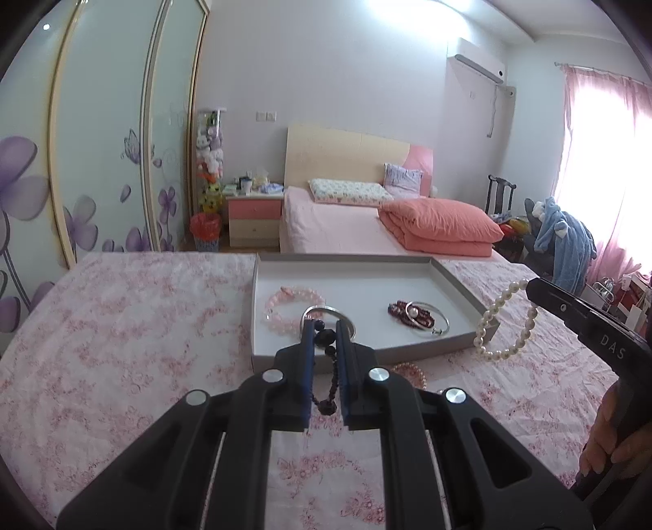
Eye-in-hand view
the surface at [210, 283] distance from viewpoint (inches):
13.9
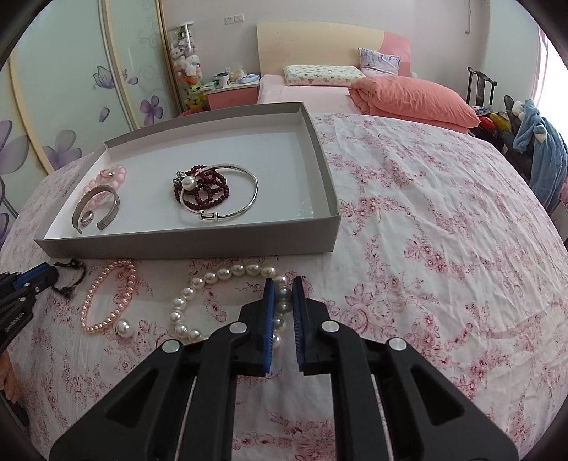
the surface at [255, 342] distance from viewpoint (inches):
2.9
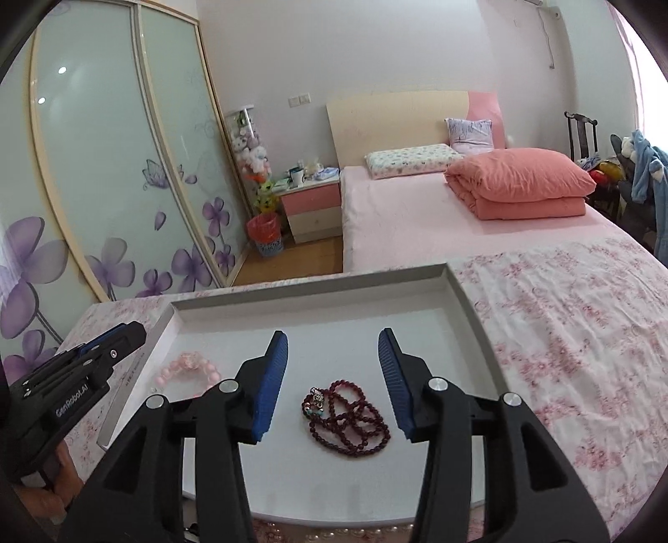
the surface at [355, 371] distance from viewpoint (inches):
7.7
